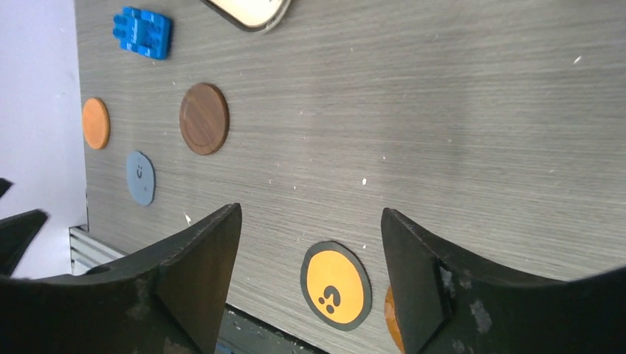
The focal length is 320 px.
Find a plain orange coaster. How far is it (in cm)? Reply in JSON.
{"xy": [97, 125], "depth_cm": 55.7}
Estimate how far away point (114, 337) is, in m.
0.061
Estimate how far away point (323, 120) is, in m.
0.311
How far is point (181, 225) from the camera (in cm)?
46.0
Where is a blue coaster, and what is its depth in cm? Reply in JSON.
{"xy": [139, 169], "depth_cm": 50.3}
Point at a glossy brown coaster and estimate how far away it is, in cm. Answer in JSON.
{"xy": [203, 106], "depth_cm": 39.6}
